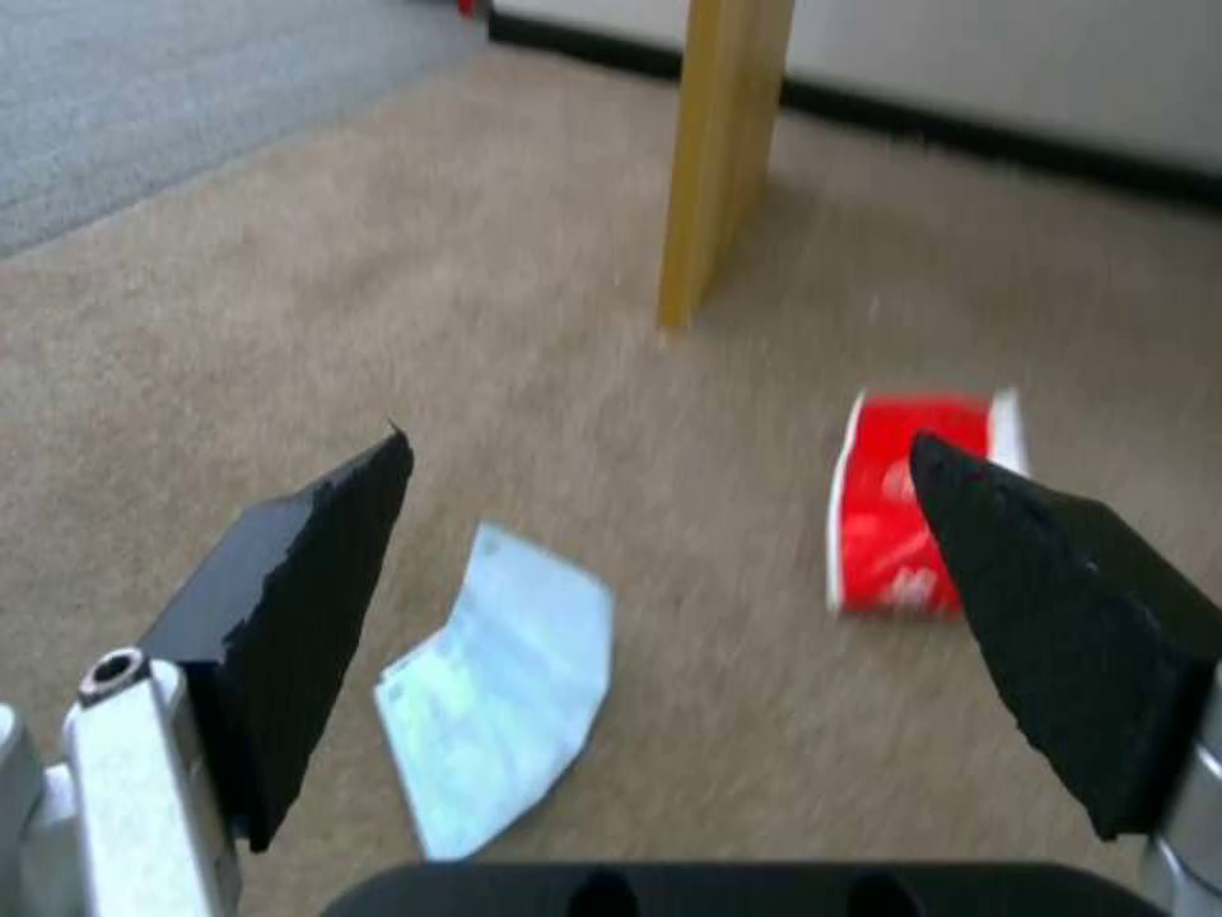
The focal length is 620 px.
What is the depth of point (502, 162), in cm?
71.8
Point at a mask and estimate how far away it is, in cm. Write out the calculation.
Pixel: (497, 701)
Endpoints: (410, 650), (574, 759)
Size in the image = sqrt((574 - 410)^2 + (759 - 650)^2) = 197 px
Physical size: about 8.9 cm
Depth = focal length * physical size / size in the image = 620 * 8.9 / 197 = 28.0 cm
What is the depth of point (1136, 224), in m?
0.787
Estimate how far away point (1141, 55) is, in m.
0.807
